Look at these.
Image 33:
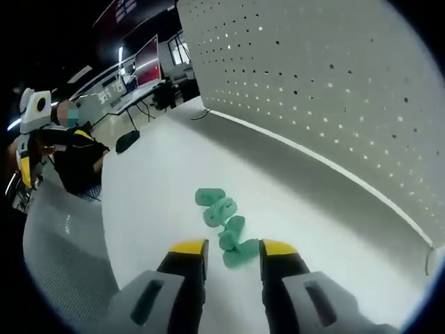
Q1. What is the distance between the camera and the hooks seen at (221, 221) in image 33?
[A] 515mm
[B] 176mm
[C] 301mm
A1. B

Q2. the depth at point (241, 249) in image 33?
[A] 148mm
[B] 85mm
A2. A

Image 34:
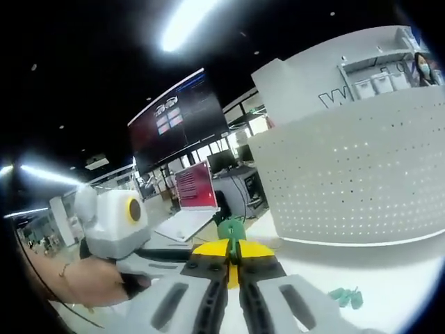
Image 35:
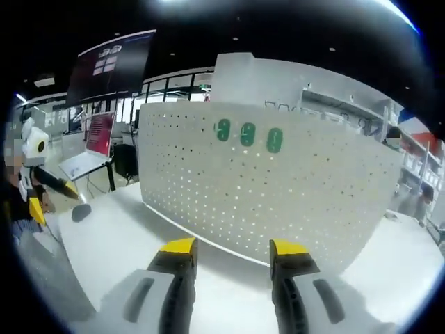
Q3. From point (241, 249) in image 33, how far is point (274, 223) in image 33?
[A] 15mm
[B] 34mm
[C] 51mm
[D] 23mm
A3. C

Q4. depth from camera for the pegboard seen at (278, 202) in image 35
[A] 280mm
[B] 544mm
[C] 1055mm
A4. A

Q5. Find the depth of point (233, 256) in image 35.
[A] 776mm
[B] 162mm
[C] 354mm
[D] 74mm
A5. C

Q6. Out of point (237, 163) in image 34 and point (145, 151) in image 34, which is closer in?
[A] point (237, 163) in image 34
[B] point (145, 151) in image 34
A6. B

